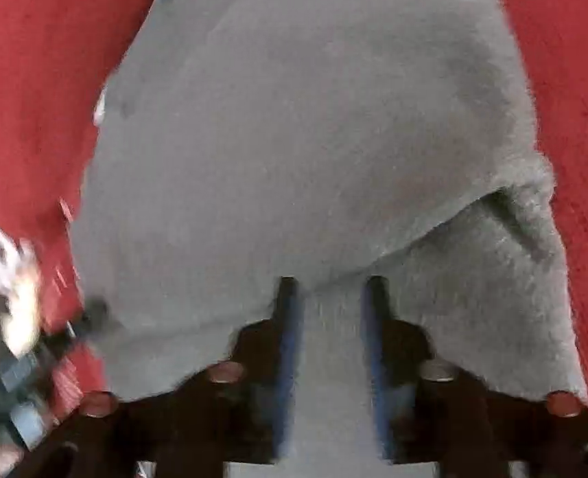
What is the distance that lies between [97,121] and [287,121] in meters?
0.325

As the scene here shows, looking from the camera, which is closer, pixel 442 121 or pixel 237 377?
pixel 237 377

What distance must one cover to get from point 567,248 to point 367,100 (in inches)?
3.13

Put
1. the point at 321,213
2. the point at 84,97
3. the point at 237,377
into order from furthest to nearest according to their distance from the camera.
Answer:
1. the point at 84,97
2. the point at 321,213
3. the point at 237,377

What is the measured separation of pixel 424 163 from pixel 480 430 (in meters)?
0.079

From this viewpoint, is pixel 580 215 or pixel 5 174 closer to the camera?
pixel 580 215

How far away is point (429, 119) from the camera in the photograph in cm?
11.8

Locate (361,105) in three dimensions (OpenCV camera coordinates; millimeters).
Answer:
(23, -45, 136)

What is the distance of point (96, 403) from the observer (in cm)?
7.9

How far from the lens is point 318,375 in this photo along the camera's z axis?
163mm

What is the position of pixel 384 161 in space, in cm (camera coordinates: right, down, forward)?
(2.9, -2.5, 13.1)

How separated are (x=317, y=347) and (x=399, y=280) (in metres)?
0.050

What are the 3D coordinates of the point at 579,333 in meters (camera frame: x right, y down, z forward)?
(0.075, 0.028, 0.093)

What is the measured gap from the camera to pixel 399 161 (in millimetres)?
126

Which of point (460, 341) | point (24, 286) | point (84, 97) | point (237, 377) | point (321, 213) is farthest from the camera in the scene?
point (24, 286)

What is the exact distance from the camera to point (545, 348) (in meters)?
0.096

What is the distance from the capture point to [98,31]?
287 millimetres

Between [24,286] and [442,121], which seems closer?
[442,121]

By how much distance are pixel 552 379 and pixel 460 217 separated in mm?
54

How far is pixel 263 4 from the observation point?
0.168 meters

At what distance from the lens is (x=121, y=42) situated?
312mm

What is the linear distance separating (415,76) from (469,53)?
0.020 meters

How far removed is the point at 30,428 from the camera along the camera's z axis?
0.312m
